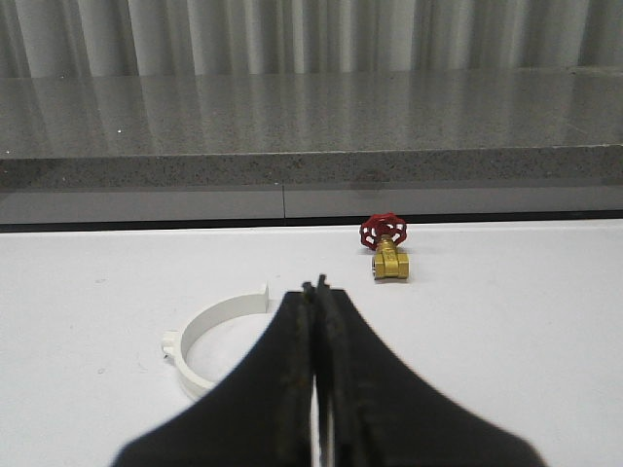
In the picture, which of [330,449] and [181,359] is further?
[181,359]

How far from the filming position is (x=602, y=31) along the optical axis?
1.072 metres

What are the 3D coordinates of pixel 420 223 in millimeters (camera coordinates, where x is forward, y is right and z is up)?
(606, 137, -14)

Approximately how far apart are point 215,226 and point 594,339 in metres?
0.425

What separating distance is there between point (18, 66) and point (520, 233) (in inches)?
44.98

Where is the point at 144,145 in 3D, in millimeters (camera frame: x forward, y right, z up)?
(602, -211, 84)

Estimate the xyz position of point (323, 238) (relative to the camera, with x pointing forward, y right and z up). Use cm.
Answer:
(56.8, 1.4, -3.2)

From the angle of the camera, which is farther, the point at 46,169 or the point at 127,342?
the point at 46,169

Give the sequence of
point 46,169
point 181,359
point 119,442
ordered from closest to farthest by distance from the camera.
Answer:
point 119,442, point 181,359, point 46,169

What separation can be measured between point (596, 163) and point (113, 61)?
1.011 m

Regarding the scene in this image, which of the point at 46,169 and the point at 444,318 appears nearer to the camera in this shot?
the point at 444,318

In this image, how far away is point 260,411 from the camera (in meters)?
0.068

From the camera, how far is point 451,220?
1.984 feet

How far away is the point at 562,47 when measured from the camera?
107.4 centimetres

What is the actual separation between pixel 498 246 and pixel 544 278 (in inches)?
2.77

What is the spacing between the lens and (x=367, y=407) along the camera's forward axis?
70mm

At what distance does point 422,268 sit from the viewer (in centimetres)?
50.3

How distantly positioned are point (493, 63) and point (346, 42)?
34.6 centimetres

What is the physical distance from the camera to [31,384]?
366mm

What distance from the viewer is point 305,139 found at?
60.7 centimetres

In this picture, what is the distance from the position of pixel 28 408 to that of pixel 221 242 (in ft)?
0.868

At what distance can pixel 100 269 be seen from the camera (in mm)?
521

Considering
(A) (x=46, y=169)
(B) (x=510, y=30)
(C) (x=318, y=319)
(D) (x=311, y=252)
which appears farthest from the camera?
(B) (x=510, y=30)
